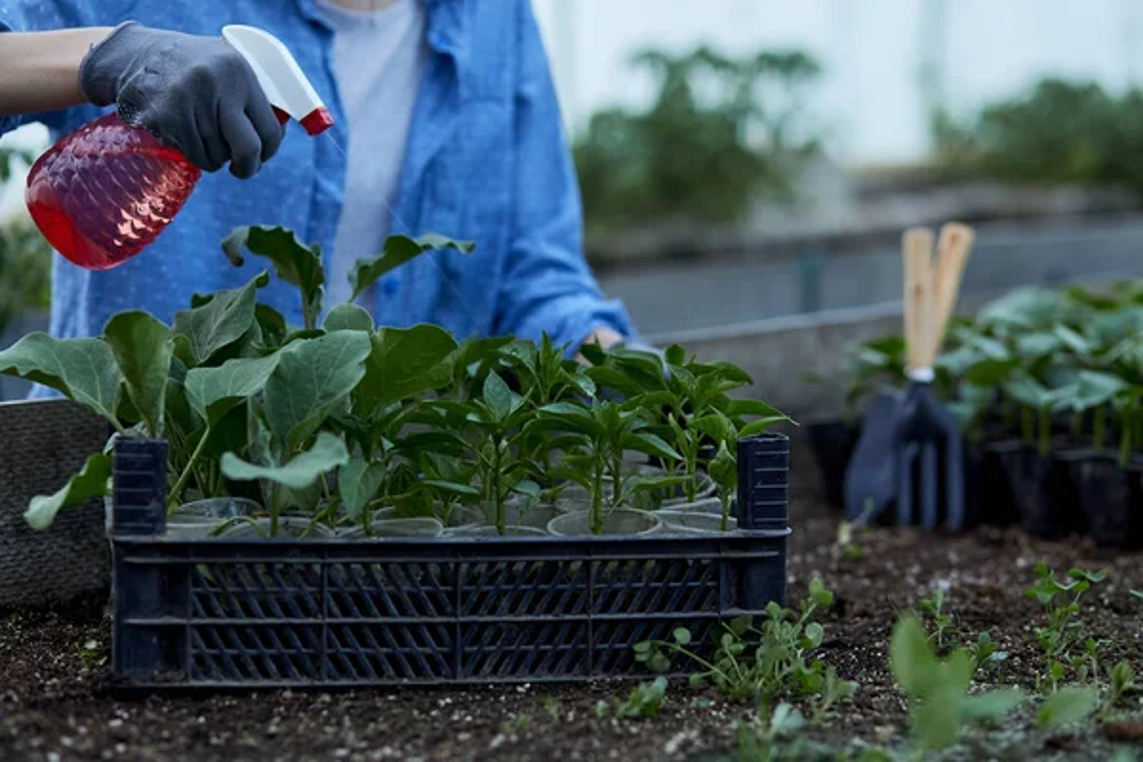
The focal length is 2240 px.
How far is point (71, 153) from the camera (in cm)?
133.3
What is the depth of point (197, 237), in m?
1.675
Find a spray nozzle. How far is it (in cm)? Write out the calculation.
Position in the image: (280, 79)
Edges: (235, 25), (324, 130)
Size in the image = √((324 − 235)² + (130 − 25)²) = 138 px
Actual size ≈ 8.1 cm
Depth = focal length × actual size ÷ size in the image = 2240 × 8.1 ÷ 138 = 131.5 cm
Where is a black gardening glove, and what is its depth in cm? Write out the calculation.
Position in the image: (185, 96)
Edges: (94, 46), (279, 145)
Size in the image = √((279 − 94)² + (145 − 46)²) = 210 px
Actual size ≈ 12.2 cm
Depth = focal length × actual size ÷ size in the image = 2240 × 12.2 ÷ 210 = 130.1 cm
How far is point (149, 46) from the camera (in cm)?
132.2
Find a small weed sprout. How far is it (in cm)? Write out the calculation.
Position in the image: (761, 656)
Edges: (635, 656), (856, 686)
Size in the image = √((856 − 635)² + (686 − 656)²) = 223 px
Actual size ≈ 13.0 cm
Depth = focal length × actual size ÷ size in the image = 2240 × 13.0 ÷ 223 = 130.6 cm
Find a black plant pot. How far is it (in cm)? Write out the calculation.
Position in the image: (1044, 492)
Edges: (1016, 448), (1069, 534)
Size in the image = √((1069 − 1016)² + (534 − 448)²) = 101 px
Actual size ≈ 9.6 cm
Depth = focal length × actual size ÷ size in the image = 2240 × 9.6 ÷ 101 = 212.9 cm
